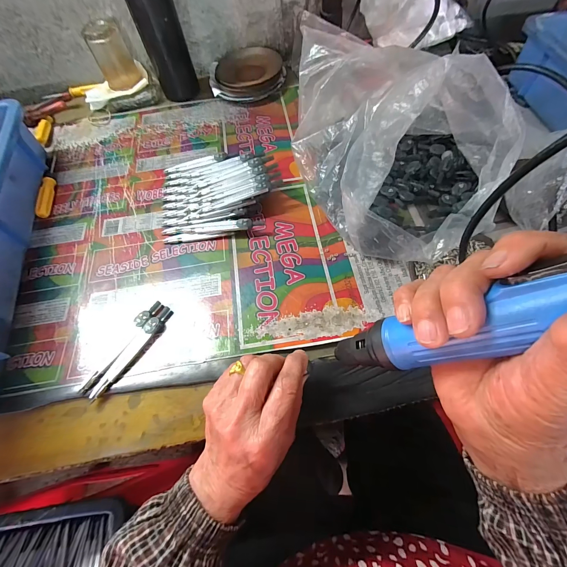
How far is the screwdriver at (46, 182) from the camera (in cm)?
42.1
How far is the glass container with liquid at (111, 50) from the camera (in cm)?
47.4
